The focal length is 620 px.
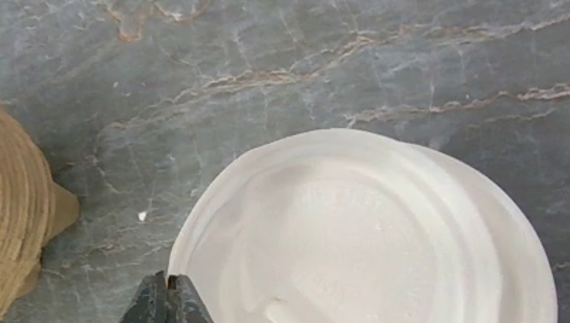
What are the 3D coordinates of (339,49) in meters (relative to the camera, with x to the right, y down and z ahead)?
(0.019, -0.043, 0.252)

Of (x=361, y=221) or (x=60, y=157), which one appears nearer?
(x=361, y=221)

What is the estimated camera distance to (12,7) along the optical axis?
0.33 metres

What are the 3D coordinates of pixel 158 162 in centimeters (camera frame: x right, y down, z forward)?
(-5.8, 0.1, 27.7)

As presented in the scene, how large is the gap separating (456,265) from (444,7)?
11.5 centimetres

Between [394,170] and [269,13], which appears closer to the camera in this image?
[394,170]

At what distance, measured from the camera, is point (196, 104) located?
0.27m

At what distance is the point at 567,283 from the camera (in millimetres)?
211

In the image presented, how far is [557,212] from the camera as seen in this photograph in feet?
0.70

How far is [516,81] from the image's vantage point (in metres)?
0.23

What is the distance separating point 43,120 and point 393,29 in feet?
0.59

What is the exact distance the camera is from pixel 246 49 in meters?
0.27

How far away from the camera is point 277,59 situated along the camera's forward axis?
26.1 cm

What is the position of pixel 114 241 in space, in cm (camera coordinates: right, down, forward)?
(-8.1, 3.7, 28.1)

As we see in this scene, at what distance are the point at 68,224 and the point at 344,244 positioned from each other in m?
0.17

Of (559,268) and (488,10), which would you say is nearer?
(559,268)

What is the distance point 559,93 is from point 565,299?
66 mm

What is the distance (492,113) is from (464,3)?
41 millimetres

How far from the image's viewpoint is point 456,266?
157 millimetres

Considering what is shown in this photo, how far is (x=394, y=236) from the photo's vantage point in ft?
0.52

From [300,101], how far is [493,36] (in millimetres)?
71

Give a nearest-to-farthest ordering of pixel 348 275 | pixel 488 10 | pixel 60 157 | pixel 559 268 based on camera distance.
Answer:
pixel 348 275 < pixel 559 268 < pixel 488 10 < pixel 60 157

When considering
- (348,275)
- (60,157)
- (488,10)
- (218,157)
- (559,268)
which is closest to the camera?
(348,275)
